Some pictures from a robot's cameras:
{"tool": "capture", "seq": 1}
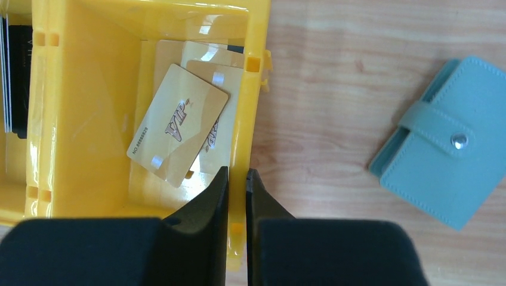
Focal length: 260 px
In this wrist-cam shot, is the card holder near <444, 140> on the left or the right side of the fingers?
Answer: With respect to the fingers, the card holder near <444, 140> is located on the right.
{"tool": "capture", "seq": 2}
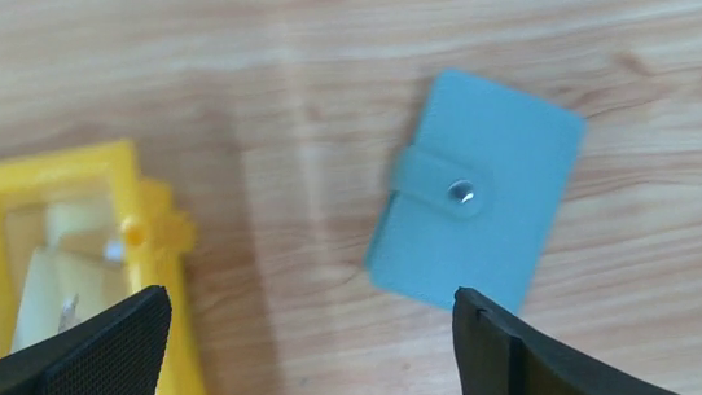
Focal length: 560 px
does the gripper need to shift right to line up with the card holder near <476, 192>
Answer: Yes.
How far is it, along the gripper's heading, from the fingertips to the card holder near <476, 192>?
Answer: Moving straight along its axis, the tool tip reaches the level of the card holder near <476, 192> after 0.09 m.
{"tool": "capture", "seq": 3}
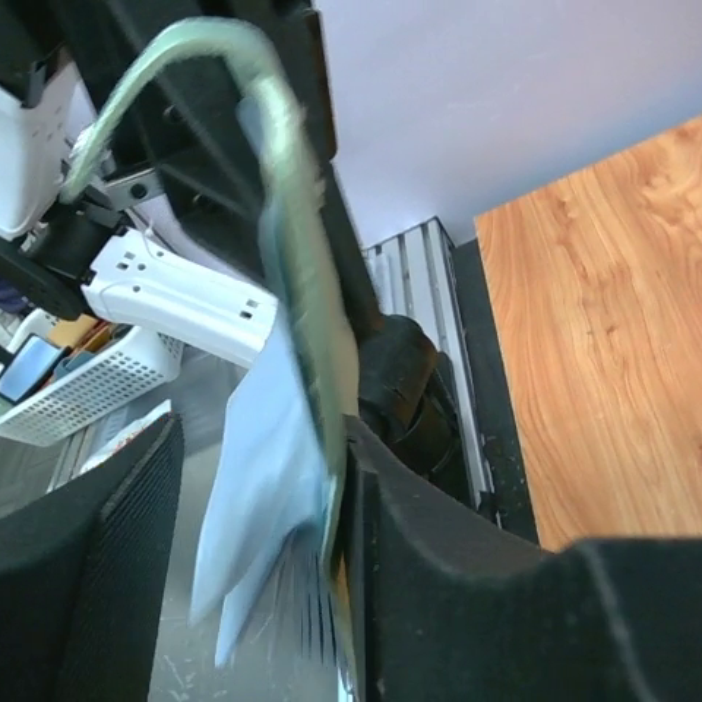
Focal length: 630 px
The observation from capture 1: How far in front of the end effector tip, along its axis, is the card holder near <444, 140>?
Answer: The along-axis distance from the fingertips to the card holder near <444, 140> works out to 0.03 m.
